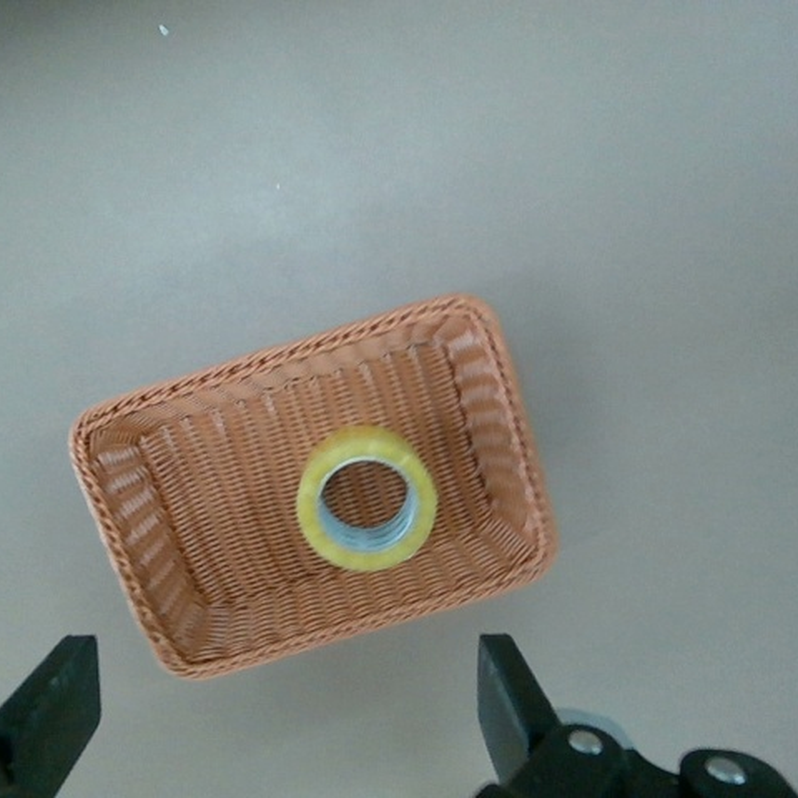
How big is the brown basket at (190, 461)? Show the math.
True size ≈ 34.3 cm
Edge pixels: (109, 555), (527, 427)
Size in pixels = √((527 - 109)² + (555 - 427)²) = 437 px
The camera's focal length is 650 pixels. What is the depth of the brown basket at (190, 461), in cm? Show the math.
Depth = focal length · true size / size in pixels = 650 · 34.3 / 437 = 51.0 cm
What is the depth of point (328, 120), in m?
0.52
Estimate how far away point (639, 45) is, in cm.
51.0
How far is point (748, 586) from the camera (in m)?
0.59
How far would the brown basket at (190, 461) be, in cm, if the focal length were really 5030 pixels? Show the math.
Depth = focal length · true size / size in pixels = 5030 · 34.3 / 437 = 394.8 cm
